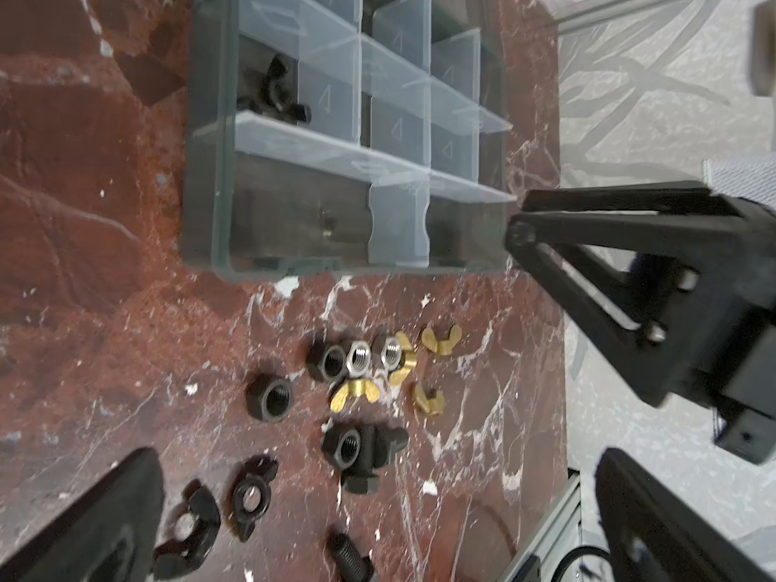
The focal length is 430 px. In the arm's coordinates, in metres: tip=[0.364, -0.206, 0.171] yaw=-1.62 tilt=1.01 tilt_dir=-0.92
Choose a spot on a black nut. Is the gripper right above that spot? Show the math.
Black nut: at (341, 442)
Spot straight below the gripper: (105, 378)
Offset right in the image ≈ 0.140 m
Offset up in the image ≈ -0.060 m
Image right, in the arm's axes = (cos(yaw), sin(yaw)) = (cos(-1.62), sin(-1.62)) = (-0.049, -0.999)
Image up, in the arm's axes = (-sin(yaw), cos(yaw)) = (0.999, -0.049)
Move = offset right * image right + offset up * image up = 0.140 * (-0.049, -0.999) + (-0.060) * (0.999, -0.049) = (-0.067, -0.137) m
Goal = tip + move = (0.364, -0.206) + (-0.067, -0.137) = (0.297, -0.343) m
Distance to move = sqrt((-0.067)^2 + (-0.137)^2) = 0.153 m
Lined up (within 0.02 m)? 0.153 >= 0.02, so no
